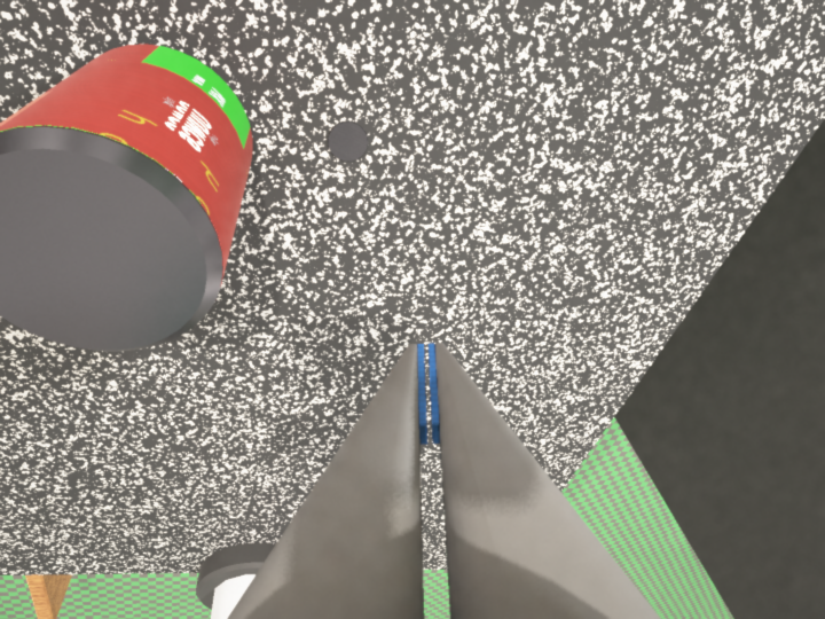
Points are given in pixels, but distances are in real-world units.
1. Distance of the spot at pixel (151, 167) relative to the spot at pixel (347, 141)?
around 4.8 in
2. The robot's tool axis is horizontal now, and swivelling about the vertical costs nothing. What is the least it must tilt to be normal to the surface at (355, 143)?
around 90°
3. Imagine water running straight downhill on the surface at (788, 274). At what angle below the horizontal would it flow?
around 90°
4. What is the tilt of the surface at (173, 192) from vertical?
around 45°
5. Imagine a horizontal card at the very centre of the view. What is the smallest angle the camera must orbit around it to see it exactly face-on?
around 38°
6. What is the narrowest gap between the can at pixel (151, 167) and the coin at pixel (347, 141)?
around 1.3 in
